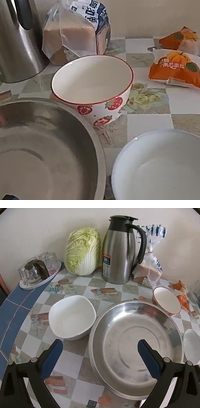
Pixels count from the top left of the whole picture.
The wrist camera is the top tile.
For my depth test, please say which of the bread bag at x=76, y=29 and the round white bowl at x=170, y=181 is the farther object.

the bread bag

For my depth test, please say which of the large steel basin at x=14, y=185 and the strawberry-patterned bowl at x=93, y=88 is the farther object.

the strawberry-patterned bowl

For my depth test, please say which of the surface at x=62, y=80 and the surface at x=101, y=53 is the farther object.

the surface at x=101, y=53

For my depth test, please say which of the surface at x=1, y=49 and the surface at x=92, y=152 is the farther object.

the surface at x=1, y=49

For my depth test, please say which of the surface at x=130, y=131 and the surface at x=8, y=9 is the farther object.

the surface at x=8, y=9

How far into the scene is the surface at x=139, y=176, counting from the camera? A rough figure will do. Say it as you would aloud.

eight inches

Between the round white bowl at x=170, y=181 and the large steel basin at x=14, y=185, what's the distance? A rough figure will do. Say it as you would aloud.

seven inches

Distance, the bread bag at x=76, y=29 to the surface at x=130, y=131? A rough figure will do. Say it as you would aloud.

eight inches

